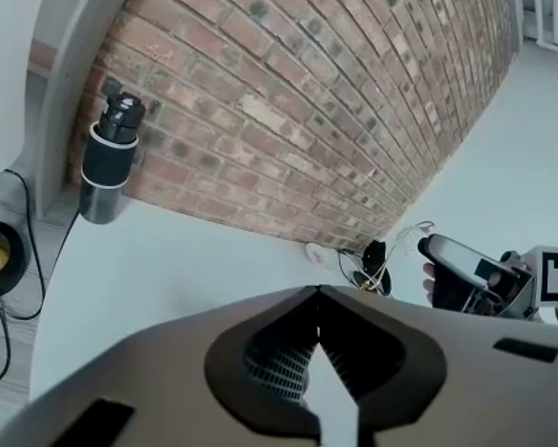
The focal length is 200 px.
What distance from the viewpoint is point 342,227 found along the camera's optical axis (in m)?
0.867

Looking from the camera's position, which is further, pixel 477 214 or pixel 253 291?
pixel 477 214

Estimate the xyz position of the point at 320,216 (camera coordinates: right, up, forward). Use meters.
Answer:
(0.159, 0.024, 0.759)

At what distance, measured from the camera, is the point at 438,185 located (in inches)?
35.23

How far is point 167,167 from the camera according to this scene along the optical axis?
0.445 m

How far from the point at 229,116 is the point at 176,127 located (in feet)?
0.402

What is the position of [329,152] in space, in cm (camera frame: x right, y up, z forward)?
(15.1, 21.6, 56.3)

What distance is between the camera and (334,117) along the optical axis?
1.586ft

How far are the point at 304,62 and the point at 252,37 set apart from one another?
0.434 feet

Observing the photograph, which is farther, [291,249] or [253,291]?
[291,249]

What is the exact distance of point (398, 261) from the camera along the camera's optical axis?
3.286 ft

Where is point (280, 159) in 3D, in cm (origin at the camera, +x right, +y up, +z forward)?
(0.2, 17.7, 52.9)

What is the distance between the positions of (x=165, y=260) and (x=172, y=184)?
0.188 m

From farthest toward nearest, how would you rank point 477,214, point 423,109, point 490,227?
point 477,214, point 490,227, point 423,109

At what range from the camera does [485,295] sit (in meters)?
0.145

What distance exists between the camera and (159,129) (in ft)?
1.250

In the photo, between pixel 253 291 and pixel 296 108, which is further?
pixel 253 291

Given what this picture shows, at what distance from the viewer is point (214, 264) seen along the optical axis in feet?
1.619

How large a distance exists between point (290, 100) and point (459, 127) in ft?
3.148

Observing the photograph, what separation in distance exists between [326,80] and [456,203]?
979mm

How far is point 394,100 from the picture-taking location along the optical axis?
19.30 inches

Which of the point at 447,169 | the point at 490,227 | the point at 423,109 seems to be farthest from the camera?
the point at 447,169

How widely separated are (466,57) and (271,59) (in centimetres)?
85.6
